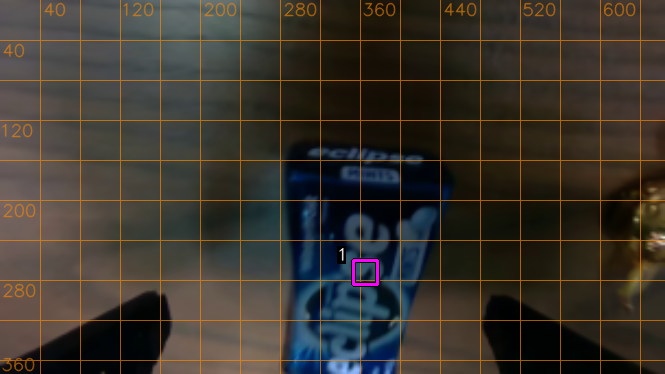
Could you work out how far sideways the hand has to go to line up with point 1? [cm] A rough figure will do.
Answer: Right by 1 centimeter
